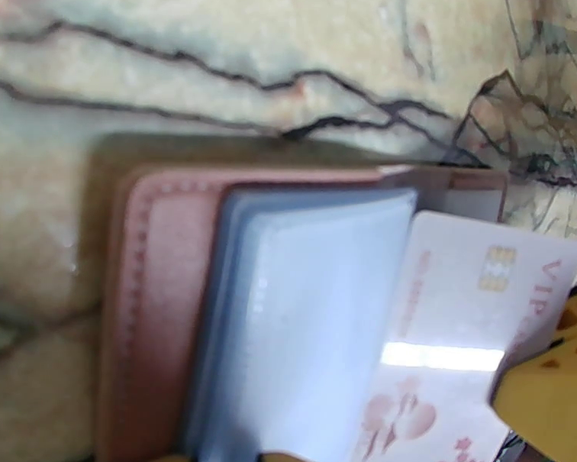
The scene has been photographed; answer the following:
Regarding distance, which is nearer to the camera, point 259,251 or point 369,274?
point 259,251

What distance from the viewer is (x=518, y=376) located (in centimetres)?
12.3

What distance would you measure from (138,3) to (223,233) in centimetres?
3.5

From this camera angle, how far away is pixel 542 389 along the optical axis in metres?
0.119

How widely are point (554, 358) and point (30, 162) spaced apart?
132 millimetres

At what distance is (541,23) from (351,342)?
0.183 meters

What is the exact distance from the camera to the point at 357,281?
0.102m

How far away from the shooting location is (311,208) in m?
0.084

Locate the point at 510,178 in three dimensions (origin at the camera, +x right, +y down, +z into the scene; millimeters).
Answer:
(95, -21, 200)

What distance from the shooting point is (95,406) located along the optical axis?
0.252ft

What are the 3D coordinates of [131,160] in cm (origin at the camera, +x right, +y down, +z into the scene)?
(-2.2, -1.0, 7.0)

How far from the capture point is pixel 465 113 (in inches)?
5.87

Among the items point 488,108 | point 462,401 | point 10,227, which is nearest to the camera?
point 10,227

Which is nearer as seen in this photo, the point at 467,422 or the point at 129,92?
the point at 129,92

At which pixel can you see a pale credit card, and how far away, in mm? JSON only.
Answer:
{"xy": [455, 333], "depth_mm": 124}

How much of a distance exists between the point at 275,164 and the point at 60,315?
46 millimetres

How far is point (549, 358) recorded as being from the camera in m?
0.123

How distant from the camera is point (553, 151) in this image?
257mm
